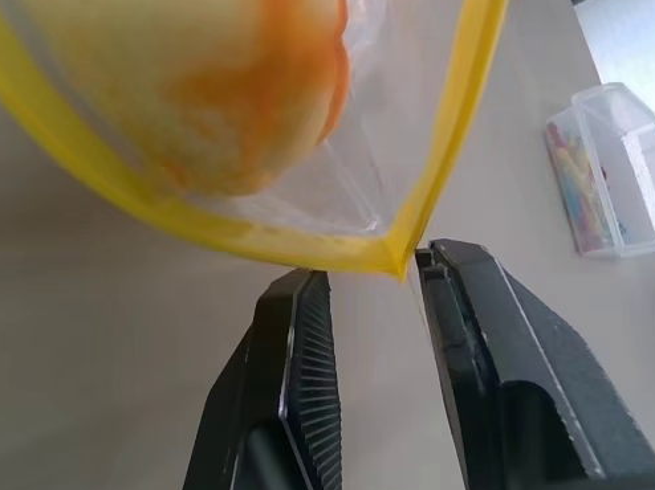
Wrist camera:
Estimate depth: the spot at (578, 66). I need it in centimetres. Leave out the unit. 45.1
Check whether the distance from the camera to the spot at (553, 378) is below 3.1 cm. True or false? false
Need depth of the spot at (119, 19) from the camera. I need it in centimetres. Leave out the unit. 6.5
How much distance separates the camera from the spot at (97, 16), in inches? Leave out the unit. 2.5
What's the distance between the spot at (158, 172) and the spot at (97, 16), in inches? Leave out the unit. 0.8
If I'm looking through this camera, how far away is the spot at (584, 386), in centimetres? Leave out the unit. 6.0
